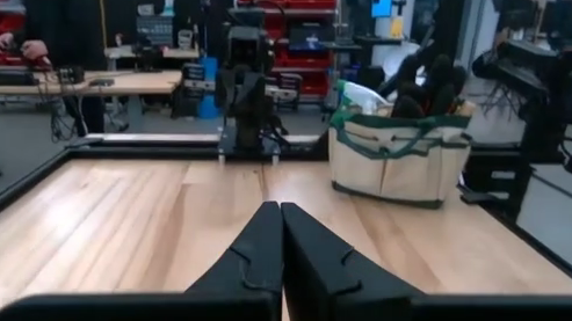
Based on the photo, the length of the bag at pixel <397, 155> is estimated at 198 mm.
